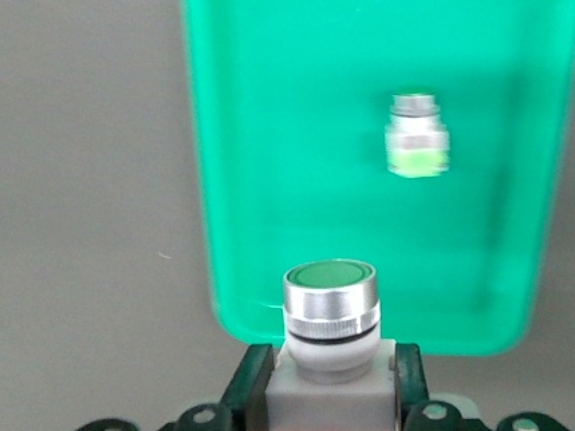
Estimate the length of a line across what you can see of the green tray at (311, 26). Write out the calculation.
Real size ≈ 26.4 cm
Edge pixels: (197, 136), (560, 148)
Size in pixels = √((560 − 197)² + (148 − 136)²) = 363 px
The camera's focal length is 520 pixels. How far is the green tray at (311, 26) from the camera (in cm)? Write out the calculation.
Distance from the camera = focal length × real size / size in pixels = 520 × 26.4 / 363 = 37.8 cm
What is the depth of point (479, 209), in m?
0.428
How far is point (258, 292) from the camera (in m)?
0.462
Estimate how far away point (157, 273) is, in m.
0.463
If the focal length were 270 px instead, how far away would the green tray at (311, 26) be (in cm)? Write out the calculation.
Distance from the camera = focal length × real size / size in pixels = 270 × 26.4 / 363 = 19.6 cm
